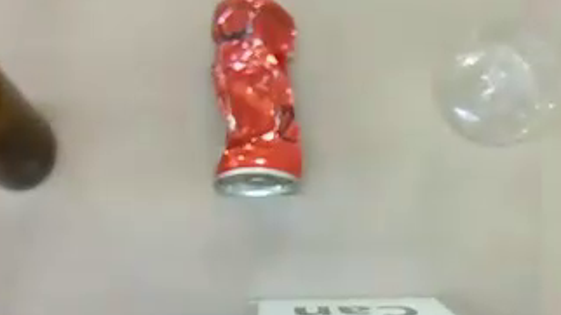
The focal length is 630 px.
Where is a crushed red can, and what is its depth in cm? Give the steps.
Pixel: (253, 26)
Opposite edges: (217, 95), (292, 94)
Size in pixels = sqrt((292 - 217)**2 + (95 - 94)**2) = 75 px
Actual size ~ 4.5 cm
Distance = focal length * actual size / size in pixels = 630 * 4.5 / 75 = 37.8 cm
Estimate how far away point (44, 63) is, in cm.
40.0
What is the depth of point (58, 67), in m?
0.400
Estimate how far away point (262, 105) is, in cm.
36.6
